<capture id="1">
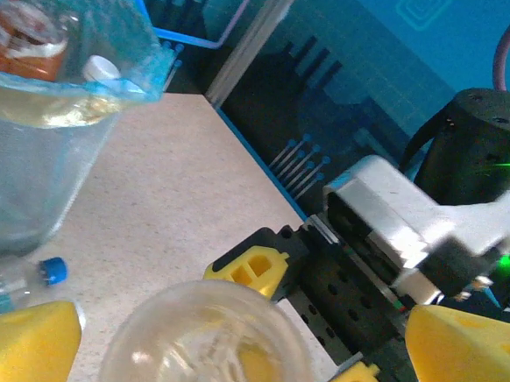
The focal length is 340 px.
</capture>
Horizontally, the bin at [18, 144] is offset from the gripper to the left.
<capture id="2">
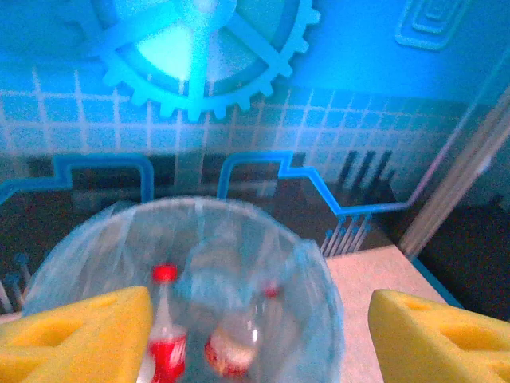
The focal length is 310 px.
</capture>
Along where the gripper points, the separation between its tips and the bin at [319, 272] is 7.4 inches.
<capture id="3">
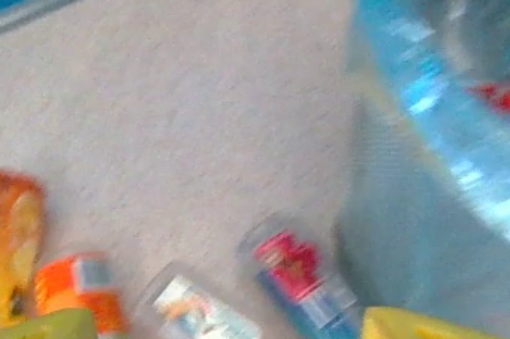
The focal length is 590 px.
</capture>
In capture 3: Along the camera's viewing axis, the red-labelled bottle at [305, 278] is 16.7 inches out.
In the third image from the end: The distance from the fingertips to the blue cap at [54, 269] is 14.4 inches.
